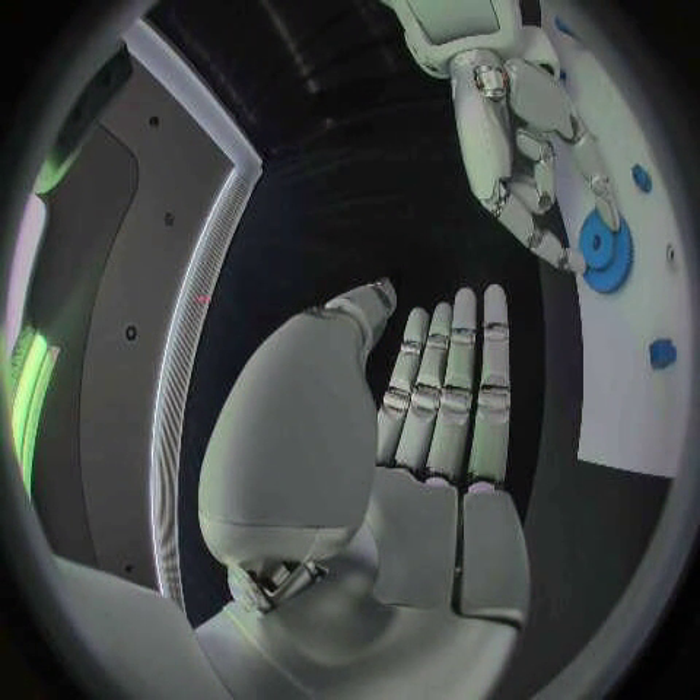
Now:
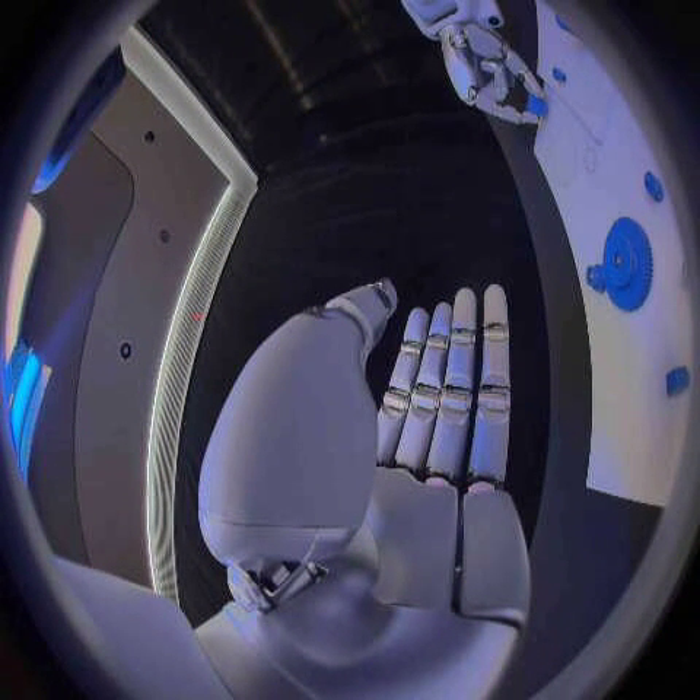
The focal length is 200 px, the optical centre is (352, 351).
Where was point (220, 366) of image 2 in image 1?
[224, 349]
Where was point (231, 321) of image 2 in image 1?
[235, 304]
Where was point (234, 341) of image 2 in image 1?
[238, 324]
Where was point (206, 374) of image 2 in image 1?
[210, 356]
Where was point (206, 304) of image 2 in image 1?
[210, 287]
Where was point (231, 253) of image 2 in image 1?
[235, 236]
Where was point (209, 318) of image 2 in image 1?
[213, 301]
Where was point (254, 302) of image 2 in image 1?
[258, 285]
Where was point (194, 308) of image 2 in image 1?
[198, 291]
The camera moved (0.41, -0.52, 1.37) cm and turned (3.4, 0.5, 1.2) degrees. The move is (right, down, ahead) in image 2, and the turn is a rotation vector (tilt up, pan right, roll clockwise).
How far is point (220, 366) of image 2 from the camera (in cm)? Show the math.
In image 1: (224, 349)
Lens distortion: too large to triangulate
Depth by eye: about 89.9 cm
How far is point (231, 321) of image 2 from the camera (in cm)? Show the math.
In image 1: (235, 304)
Lens distortion: too large to triangulate
Depth by eye: about 95.0 cm
